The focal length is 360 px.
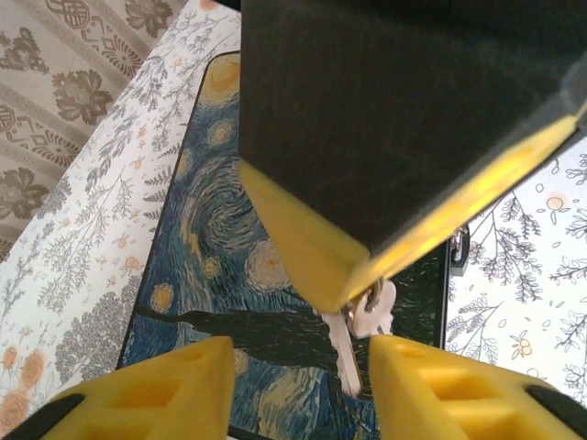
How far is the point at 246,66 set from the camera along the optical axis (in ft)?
0.22

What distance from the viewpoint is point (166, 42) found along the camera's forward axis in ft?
1.46

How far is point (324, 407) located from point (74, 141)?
446 millimetres

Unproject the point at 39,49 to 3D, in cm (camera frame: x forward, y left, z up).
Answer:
(37.9, 27.5, 18.4)

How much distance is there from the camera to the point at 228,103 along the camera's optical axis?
0.815 ft

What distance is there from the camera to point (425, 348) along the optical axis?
8.0 centimetres

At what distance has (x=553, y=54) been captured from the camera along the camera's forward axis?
0.04 meters

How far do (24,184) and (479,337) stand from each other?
0.50 meters

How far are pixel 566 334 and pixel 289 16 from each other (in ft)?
0.79

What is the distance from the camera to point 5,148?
39.1cm

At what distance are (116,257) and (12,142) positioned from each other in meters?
0.19

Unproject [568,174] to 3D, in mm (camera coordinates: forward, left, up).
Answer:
(236, -181, 31)

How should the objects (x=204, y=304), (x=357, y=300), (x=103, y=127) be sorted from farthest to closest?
(x=103, y=127) → (x=204, y=304) → (x=357, y=300)

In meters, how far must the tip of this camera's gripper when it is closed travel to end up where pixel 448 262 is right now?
0.10

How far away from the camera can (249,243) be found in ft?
0.67

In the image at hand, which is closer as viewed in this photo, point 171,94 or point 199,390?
point 199,390

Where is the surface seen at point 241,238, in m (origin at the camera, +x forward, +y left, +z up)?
(0.208, 0.032, -0.011)

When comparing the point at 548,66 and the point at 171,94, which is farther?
the point at 171,94

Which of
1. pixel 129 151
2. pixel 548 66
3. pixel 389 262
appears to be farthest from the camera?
pixel 129 151

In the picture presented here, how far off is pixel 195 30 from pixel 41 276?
0.33m

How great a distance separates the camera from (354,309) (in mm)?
86

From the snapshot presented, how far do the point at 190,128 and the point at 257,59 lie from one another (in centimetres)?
20.5

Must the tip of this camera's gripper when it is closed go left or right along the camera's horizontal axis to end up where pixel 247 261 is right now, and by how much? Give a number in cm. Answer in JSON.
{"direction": "left", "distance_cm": 3.0}

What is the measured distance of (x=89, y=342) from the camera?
0.33m

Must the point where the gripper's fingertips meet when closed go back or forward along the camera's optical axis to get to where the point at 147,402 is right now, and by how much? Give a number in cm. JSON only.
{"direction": "back", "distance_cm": 2.1}

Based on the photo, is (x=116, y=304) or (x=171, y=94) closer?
(x=116, y=304)

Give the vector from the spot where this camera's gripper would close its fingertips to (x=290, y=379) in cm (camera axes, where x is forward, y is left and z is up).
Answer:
(7.8, 0.5, -4.3)
